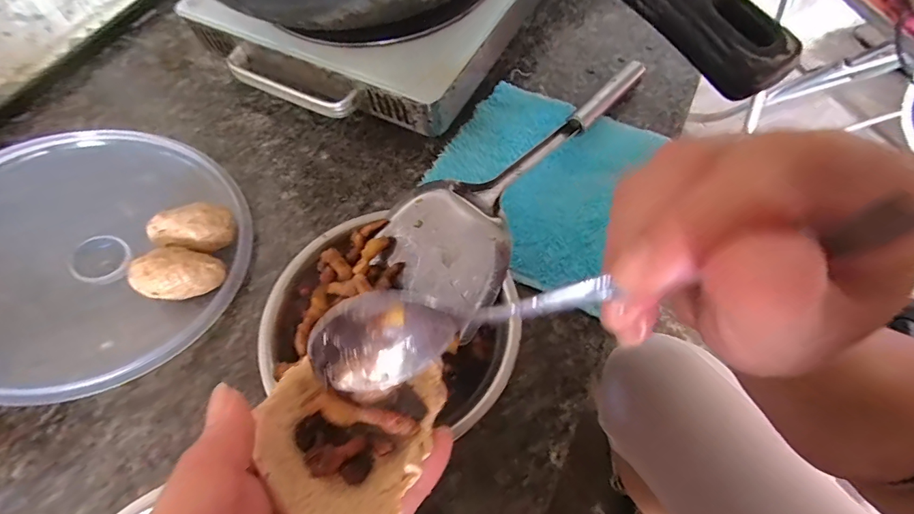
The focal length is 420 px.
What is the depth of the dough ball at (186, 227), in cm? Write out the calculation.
Edge pixels: (148, 221), (237, 233)
True size: about 6.7 cm
Size in pixels = sqrt((237 - 148)^2 + (233 - 221)^2) = 90 px
Depth = focal length * true size / size in pixels = 420 * 6.7 / 90 = 31.3 cm
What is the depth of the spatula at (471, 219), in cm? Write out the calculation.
Edge pixels: (631, 61), (469, 307)
True size: about 21.6 cm
Size in pixels = sqrt((631 - 469)^2 + (307 - 61)^2) = 295 px
Depth = focal length * true size / size in pixels = 420 * 21.6 / 295 = 30.8 cm
